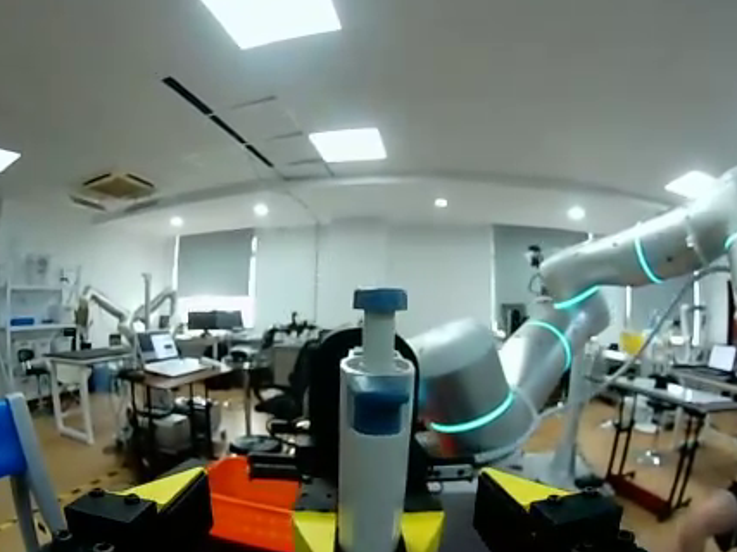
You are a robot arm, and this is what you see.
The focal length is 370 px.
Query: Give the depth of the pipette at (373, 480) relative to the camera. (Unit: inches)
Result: 4.0 inches
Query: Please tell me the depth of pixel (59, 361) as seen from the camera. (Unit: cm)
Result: 220.7 centimeters
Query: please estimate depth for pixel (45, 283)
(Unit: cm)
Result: 325.4 centimeters
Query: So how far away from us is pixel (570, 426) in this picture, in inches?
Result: 78.5 inches
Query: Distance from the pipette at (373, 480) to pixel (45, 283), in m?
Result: 5.069 meters
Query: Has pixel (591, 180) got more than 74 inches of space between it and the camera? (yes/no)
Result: Yes
